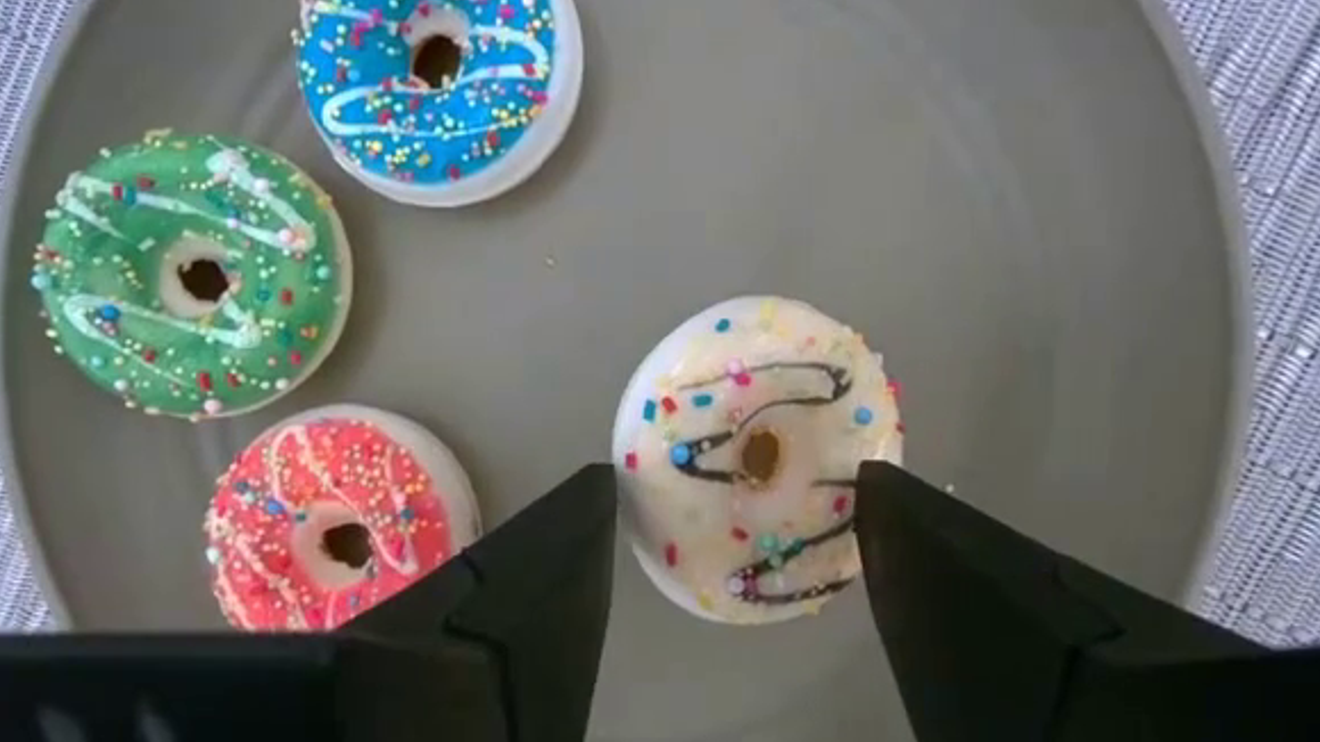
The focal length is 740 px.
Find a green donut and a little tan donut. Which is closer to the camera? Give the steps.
Green donut: at (192, 274), depth ≈ 12.9 cm
Little tan donut: at (756, 408), depth ≈ 10.7 cm
Depths: 10.7 < 12.9
Answer: little tan donut
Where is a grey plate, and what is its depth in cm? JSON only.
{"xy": [888, 137], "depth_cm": 12.8}
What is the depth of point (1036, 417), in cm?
12.5
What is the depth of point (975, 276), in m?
0.13
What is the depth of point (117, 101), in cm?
12.7
